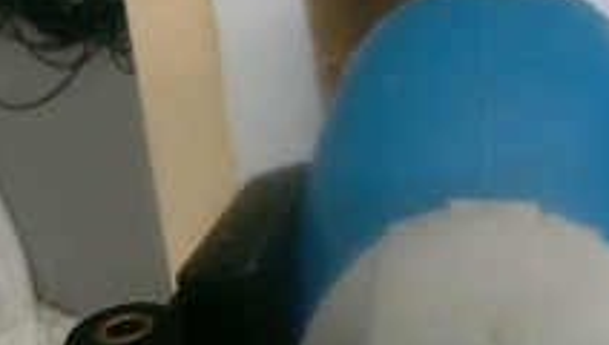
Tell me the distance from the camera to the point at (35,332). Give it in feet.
approx. 4 ft
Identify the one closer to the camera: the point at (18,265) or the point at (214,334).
the point at (214,334)
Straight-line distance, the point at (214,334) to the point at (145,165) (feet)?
approx. 4 ft
